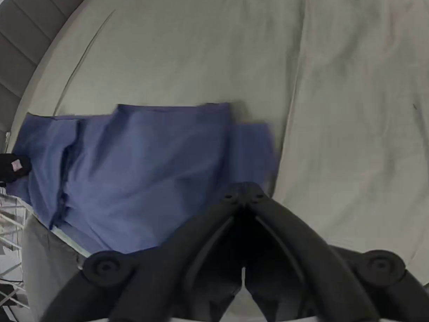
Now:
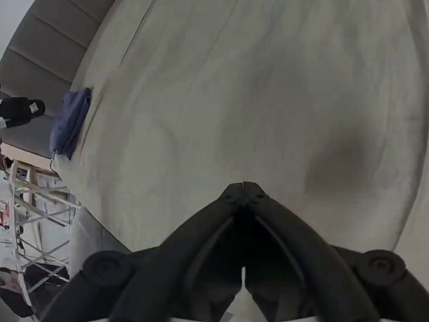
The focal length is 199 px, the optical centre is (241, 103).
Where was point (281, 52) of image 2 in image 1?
[185, 83]
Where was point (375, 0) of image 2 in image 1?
[263, 39]
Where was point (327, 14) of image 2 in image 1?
[222, 52]
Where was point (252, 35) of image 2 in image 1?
[167, 69]
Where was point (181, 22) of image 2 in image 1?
[118, 53]
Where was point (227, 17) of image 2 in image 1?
[152, 52]
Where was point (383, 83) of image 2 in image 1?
[254, 105]
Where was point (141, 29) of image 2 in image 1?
[86, 54]
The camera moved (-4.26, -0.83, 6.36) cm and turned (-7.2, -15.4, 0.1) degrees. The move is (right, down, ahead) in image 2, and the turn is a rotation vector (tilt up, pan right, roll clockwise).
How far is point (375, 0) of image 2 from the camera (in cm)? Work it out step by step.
Same point in image 1: (263, 39)
Lens distortion: too large to triangulate
Depth ≈ 15.0 cm
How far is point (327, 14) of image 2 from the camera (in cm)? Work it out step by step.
Same point in image 1: (222, 52)
Lens distortion: too large to triangulate
Depth ≈ 17.2 cm
